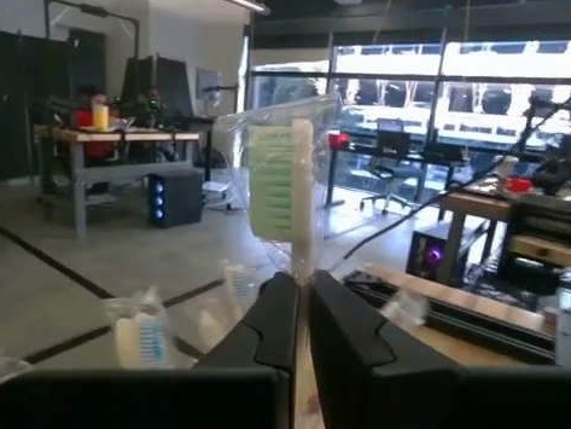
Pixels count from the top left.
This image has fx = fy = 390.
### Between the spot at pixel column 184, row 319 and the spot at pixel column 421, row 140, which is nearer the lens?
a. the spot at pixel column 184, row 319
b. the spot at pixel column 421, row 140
a

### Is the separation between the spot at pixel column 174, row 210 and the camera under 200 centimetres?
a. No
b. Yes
a

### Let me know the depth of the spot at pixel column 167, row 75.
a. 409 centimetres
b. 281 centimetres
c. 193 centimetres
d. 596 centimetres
a

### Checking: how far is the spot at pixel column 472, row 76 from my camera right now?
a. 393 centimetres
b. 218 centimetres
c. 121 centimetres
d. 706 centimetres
a

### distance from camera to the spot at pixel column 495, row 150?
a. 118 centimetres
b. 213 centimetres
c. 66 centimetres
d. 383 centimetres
d

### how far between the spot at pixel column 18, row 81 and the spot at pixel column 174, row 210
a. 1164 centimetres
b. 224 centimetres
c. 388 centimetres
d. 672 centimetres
b

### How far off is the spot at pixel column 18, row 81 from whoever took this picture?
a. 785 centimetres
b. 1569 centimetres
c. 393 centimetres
c

